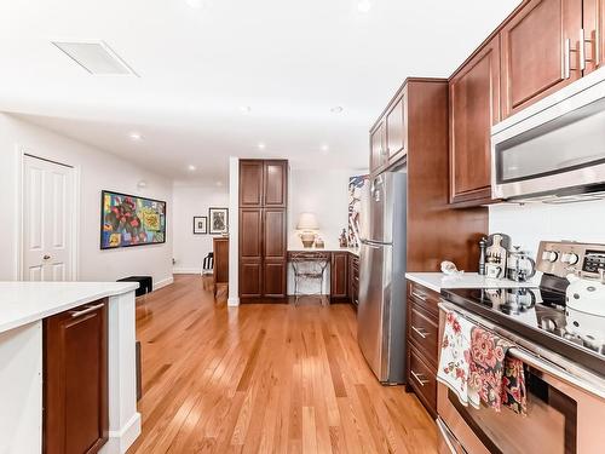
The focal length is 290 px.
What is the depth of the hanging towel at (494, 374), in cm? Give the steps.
Endpoints: (495, 334), (494, 410)
Real size: about 27.3 cm
Size in the image = sqrt((495 - 494)^2 + (410 - 334)^2) = 76 px
Distance = focal length * real size / size in the image = 290 * 27.3 / 76 = 104.2 cm
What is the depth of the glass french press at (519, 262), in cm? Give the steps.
Endpoints: (519, 247), (519, 282)
Real size: about 21.8 cm
Size in the image = 282 - 247 = 35 px
Distance = focal length * real size / size in the image = 290 * 21.8 / 35 = 180.6 cm
